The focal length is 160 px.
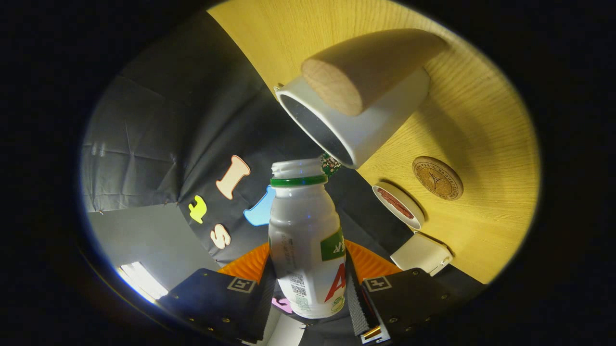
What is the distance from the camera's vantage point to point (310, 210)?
3.65 inches

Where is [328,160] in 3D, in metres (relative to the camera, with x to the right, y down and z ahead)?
(0.035, -0.049, 0.360)

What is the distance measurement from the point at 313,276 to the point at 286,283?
0.029m

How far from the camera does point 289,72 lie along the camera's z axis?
0.268m

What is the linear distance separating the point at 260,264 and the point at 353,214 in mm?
709

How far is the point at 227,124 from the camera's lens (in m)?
0.805

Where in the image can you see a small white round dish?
(398, 205)

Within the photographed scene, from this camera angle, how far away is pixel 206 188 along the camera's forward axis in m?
0.905

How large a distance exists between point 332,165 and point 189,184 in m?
1.107

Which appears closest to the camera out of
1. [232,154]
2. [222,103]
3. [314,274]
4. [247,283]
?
[247,283]

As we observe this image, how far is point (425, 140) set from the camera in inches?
4.81

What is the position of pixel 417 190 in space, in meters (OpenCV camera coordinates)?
(0.186, 0.023, 0.237)

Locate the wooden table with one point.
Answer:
[486, 144]

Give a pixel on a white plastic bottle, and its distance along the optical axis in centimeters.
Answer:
(306,245), 8.9 centimeters

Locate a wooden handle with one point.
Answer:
(365,67)

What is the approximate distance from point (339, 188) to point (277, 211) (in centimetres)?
67.5

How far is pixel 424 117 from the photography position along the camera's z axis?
0.098m

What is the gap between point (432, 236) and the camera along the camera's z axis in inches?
12.53

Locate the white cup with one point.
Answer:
(358,120)

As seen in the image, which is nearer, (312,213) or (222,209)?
(312,213)

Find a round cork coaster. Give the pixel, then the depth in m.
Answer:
(437, 178), 0.148 m

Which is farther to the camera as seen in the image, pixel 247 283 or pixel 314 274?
pixel 314 274

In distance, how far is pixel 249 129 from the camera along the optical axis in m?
0.842
